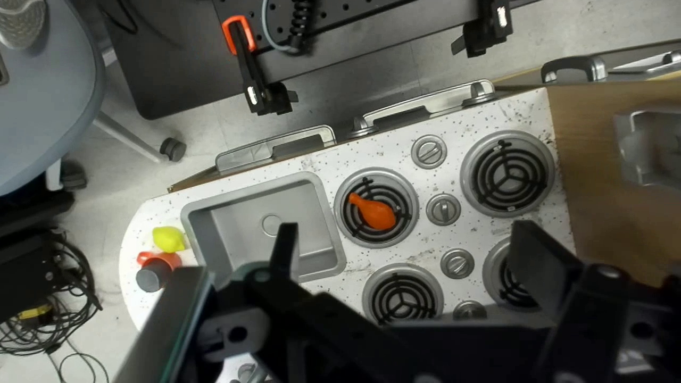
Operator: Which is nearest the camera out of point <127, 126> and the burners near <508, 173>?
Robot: the burners near <508, 173>
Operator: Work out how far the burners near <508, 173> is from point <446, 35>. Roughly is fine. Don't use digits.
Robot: sixty-four centimetres
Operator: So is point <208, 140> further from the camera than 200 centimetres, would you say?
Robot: no
